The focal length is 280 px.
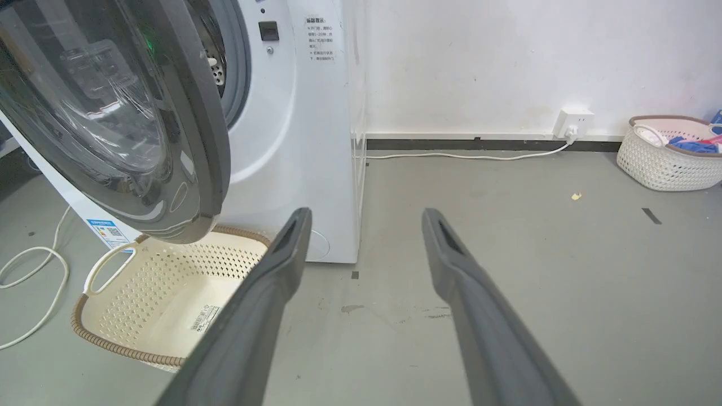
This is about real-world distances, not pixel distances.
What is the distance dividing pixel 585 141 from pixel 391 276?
0.893 metres

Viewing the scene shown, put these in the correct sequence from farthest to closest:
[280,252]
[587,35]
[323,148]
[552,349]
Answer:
[587,35], [552,349], [323,148], [280,252]

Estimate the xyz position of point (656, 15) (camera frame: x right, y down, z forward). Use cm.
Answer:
(82.9, -51.6, 70.7)

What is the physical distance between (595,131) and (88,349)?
5.042 ft

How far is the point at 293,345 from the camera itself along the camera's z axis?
0.522 meters

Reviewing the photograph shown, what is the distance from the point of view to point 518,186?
854mm

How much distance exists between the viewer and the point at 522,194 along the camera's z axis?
82.5 cm

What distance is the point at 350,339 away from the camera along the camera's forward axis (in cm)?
52.9

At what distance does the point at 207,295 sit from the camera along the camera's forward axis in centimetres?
59.8

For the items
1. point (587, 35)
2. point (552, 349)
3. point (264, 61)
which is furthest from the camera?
point (587, 35)

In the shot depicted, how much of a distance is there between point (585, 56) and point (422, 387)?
3.289 ft

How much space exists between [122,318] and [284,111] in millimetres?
485

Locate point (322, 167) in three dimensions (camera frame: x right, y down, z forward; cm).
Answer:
(-6.0, -5.3, 45.2)

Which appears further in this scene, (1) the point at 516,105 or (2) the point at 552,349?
(1) the point at 516,105

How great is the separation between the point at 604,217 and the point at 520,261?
32.9 centimetres

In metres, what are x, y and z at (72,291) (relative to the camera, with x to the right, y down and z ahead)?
(-0.676, 0.214, 0.617)

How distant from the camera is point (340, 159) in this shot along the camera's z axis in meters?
0.439

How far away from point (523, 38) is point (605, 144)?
1.713 feet

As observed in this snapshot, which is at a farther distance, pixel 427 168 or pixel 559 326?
pixel 427 168

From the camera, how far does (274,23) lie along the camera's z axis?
338 millimetres

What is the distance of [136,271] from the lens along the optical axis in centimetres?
52.3

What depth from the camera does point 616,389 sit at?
44.3 cm

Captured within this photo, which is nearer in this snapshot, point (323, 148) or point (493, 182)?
point (323, 148)
